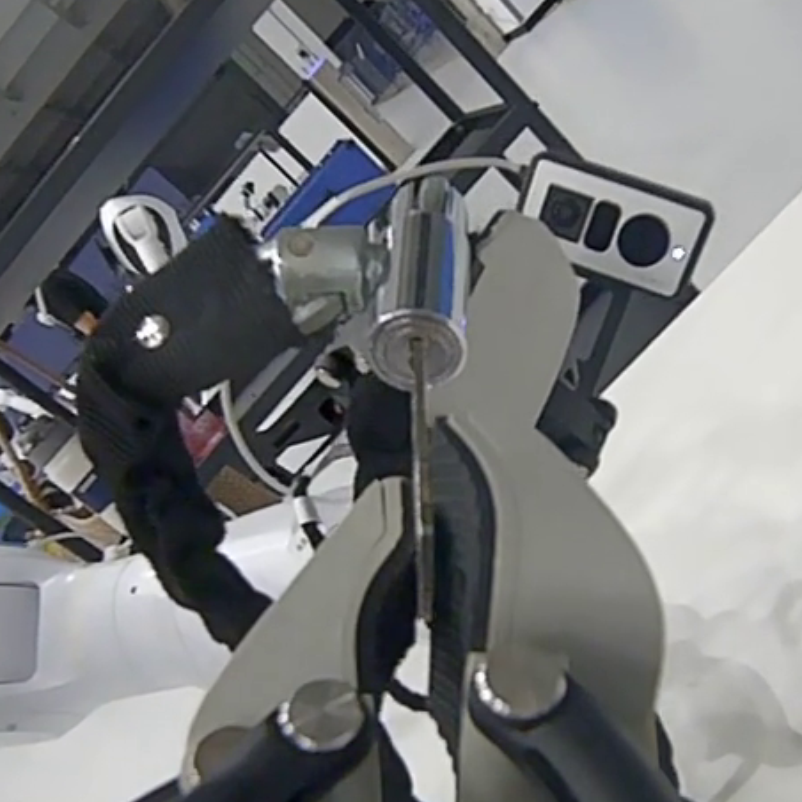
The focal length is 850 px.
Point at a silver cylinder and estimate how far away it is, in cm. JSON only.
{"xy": [426, 275], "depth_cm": 15.4}
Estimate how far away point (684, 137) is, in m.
2.969
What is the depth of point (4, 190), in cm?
681.8
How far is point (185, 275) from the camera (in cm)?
16.8
